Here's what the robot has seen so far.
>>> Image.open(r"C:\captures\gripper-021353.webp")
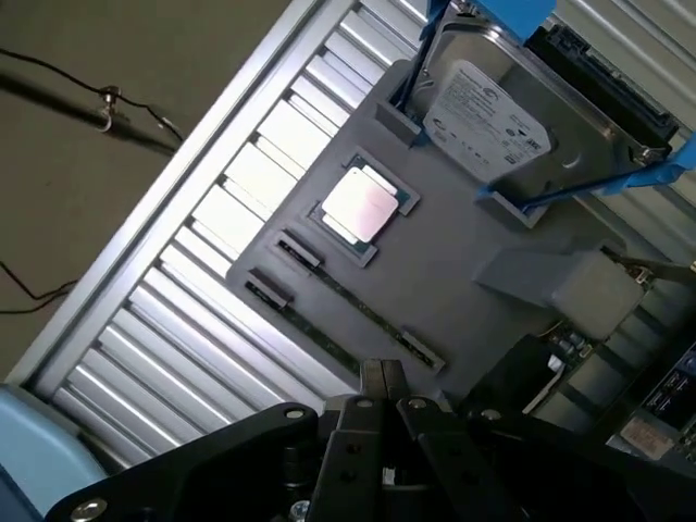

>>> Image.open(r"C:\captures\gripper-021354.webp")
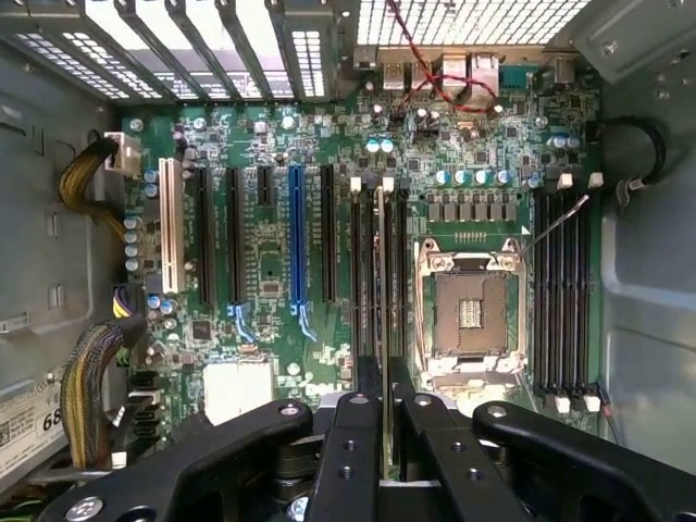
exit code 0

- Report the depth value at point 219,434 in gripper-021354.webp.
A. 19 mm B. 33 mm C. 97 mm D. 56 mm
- C
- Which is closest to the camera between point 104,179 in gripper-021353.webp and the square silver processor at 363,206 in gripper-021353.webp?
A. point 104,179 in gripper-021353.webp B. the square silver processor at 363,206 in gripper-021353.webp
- B
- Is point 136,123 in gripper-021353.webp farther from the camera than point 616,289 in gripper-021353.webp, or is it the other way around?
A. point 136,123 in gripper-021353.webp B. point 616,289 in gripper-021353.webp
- A
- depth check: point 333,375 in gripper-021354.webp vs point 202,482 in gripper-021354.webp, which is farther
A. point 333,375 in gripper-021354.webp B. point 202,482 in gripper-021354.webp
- A
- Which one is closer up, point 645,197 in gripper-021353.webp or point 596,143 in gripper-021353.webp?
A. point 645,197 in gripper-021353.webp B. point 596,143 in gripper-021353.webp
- B
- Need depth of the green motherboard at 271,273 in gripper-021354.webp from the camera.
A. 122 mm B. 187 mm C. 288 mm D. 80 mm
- C
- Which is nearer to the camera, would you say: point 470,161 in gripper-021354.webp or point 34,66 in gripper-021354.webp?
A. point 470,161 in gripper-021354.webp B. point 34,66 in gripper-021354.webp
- B
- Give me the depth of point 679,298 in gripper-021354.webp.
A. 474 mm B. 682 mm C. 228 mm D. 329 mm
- C
